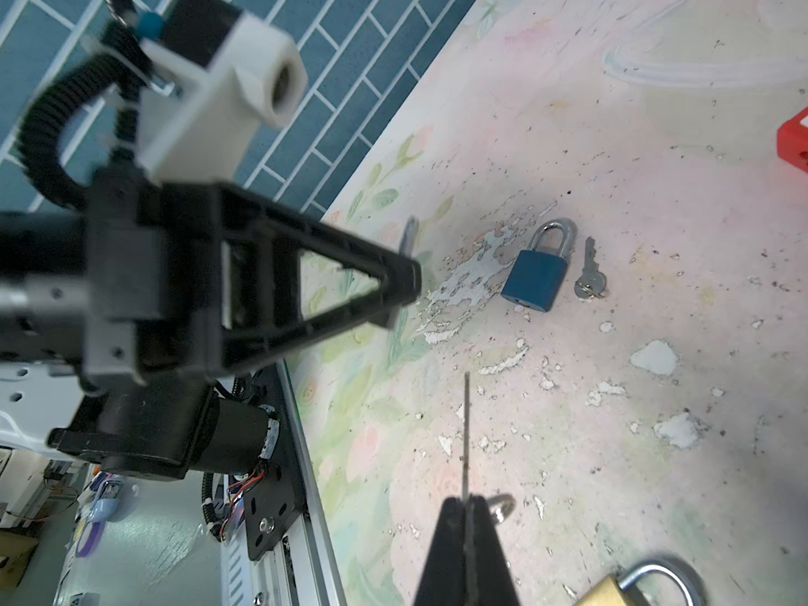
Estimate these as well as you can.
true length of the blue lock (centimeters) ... 7
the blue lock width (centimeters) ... 3
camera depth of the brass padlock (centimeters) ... 16
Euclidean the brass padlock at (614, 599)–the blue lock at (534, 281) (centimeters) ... 16
